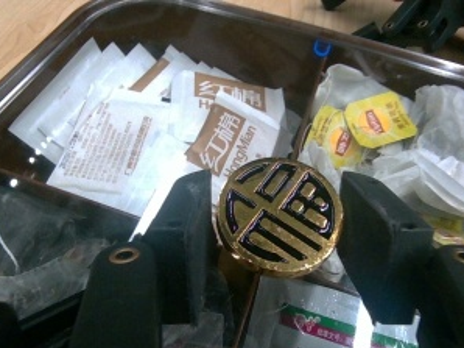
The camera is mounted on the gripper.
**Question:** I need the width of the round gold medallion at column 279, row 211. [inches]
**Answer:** Around 1.3 in across.

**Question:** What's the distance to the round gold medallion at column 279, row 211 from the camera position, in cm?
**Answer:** Estimated at 9.0 cm.

